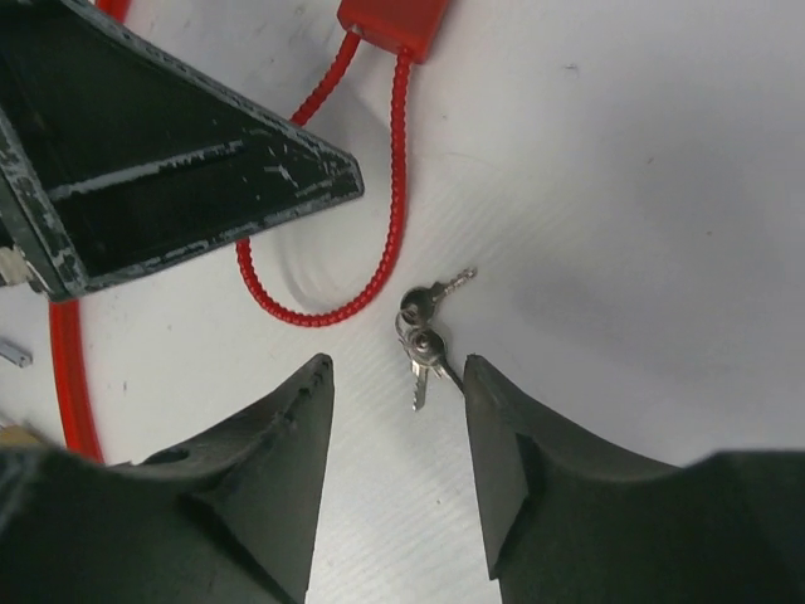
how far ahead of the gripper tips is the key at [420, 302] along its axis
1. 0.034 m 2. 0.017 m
1
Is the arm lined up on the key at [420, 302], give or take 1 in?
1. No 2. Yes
2
